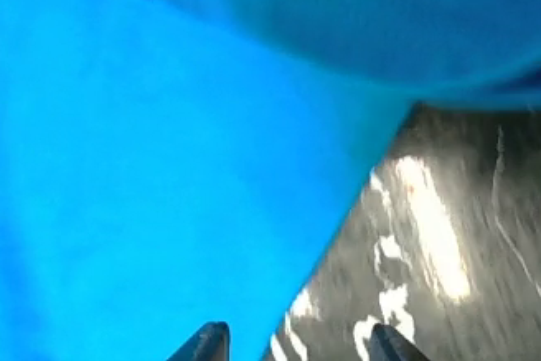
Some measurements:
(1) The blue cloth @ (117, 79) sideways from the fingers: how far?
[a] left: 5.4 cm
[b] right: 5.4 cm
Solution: a
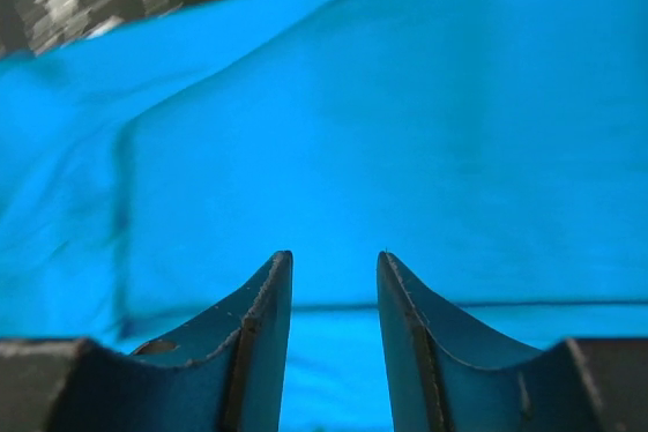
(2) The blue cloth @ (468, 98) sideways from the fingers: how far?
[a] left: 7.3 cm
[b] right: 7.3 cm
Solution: b
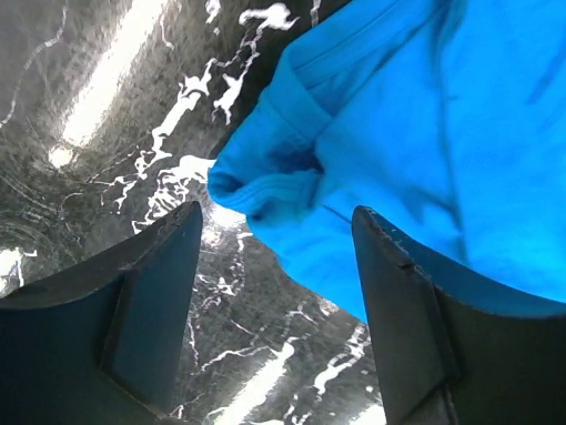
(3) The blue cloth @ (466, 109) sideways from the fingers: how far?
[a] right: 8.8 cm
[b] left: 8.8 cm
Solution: a
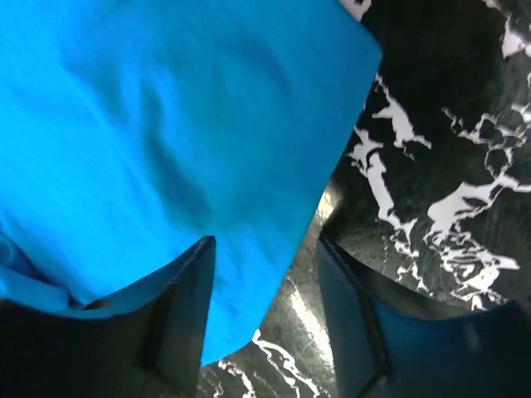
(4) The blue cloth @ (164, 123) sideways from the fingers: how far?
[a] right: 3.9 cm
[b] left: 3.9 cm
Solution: b
